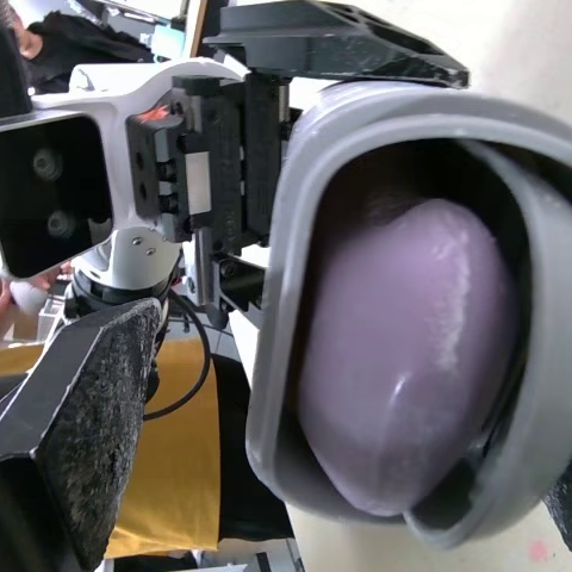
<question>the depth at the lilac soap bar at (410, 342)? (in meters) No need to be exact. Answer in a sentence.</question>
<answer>The distance from the camera to the lilac soap bar at (410, 342) is 0.06 meters.</answer>
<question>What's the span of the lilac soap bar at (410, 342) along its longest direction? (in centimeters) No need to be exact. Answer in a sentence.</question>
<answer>From one end to the other, the lilac soap bar at (410, 342) is roughly 4 centimeters.</answer>
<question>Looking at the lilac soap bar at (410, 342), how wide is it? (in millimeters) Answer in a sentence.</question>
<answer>The physical width of the lilac soap bar at (410, 342) comes out to 25 millimeters.</answer>
